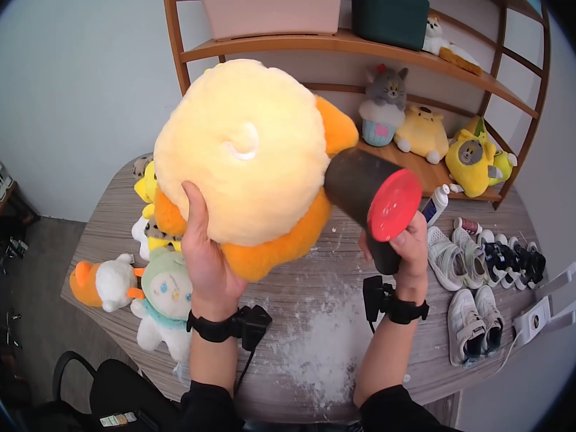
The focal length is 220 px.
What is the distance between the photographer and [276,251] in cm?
20.9

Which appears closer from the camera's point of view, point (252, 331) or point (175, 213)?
point (175, 213)

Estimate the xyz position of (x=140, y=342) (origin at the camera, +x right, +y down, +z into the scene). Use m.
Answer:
(-0.278, 0.247, 0.300)

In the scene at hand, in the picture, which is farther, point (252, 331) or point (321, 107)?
point (252, 331)

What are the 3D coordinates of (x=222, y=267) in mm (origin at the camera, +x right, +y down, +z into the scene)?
(-67, 53, 215)

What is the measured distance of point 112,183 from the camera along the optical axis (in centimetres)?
70.8

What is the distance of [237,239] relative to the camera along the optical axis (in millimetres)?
198

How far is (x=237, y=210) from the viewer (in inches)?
6.98

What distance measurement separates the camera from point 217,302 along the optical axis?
22.0 cm

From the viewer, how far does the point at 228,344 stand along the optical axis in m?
0.26

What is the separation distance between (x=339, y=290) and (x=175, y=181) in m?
0.39

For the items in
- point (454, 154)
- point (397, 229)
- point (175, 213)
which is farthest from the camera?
point (454, 154)

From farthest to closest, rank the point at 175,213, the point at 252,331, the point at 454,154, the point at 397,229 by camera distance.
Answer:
the point at 454,154 > the point at 252,331 > the point at 175,213 > the point at 397,229

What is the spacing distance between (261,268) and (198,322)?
0.11 meters

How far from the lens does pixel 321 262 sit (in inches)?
19.19

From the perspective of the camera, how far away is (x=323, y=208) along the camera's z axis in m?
0.20

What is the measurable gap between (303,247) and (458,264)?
0.47 meters

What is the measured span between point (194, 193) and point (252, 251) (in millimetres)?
76

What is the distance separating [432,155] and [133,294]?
0.93 m

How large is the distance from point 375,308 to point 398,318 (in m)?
0.05

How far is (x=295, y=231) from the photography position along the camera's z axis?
20.4 cm

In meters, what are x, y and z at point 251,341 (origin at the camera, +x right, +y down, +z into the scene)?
(-0.044, 0.160, 0.245)
